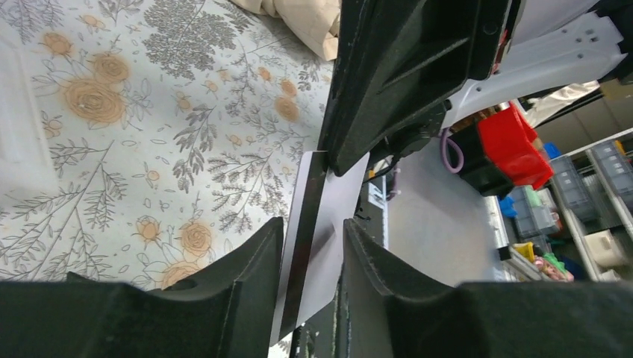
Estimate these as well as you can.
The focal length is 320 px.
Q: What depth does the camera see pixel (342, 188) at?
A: 0.144 metres
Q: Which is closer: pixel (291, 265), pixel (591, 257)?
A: pixel (291, 265)
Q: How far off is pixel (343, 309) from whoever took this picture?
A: 0.339 metres
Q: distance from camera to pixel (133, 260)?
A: 0.235 metres
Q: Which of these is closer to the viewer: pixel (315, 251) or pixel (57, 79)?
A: pixel (315, 251)
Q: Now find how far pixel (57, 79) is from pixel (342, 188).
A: 0.258 metres
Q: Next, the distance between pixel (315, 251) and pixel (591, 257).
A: 4.042 metres
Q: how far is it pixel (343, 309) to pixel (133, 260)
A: 0.208 metres
